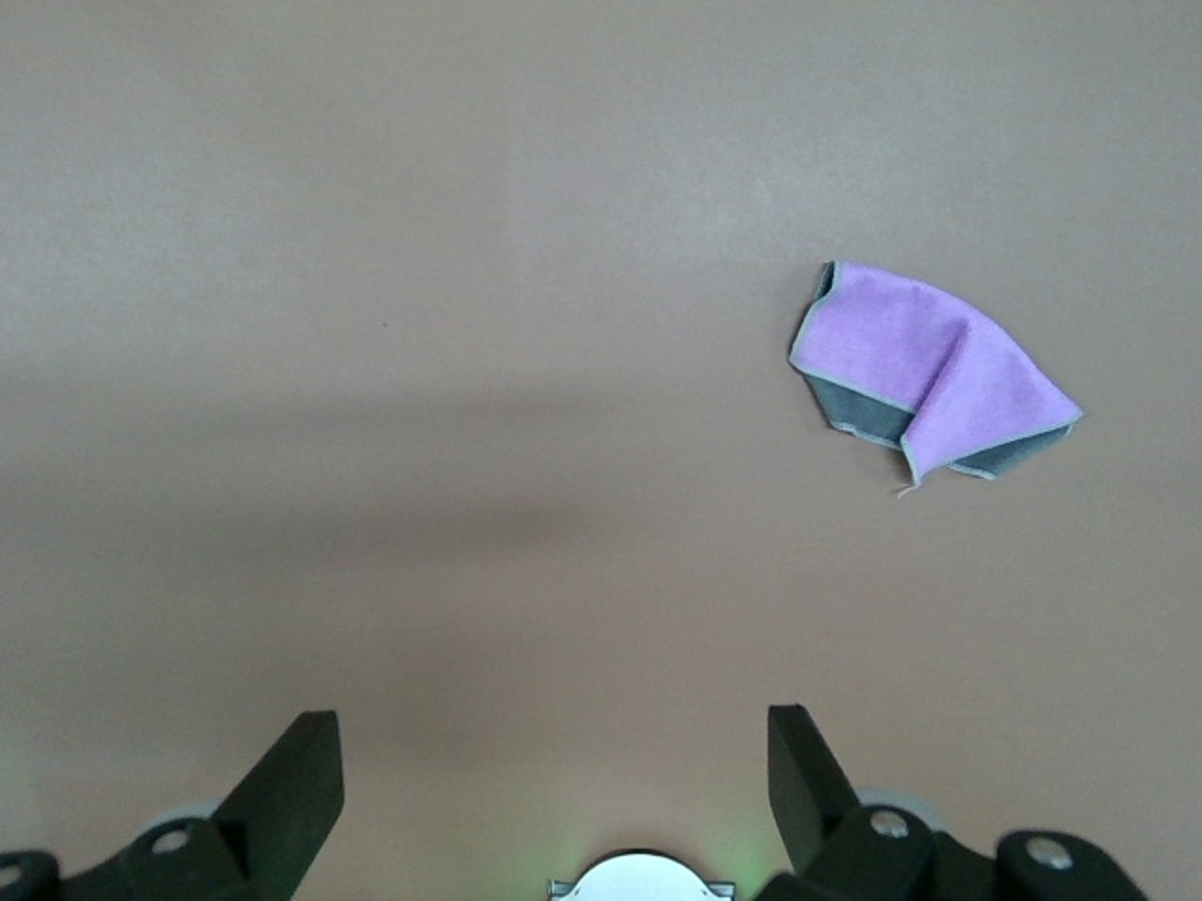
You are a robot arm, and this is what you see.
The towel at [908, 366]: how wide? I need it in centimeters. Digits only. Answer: 12.6
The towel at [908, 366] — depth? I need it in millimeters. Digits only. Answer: 582
